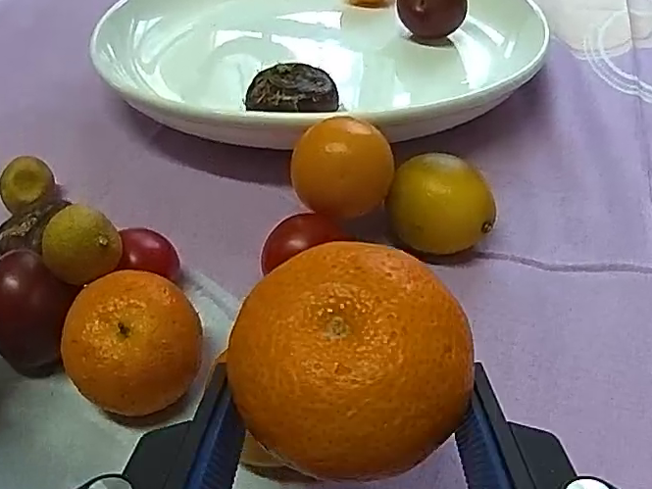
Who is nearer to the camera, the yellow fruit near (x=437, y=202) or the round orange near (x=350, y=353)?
The round orange.
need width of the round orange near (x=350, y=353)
Roughly 1.8 inches.
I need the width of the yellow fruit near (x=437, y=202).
Roughly 1.5 inches.
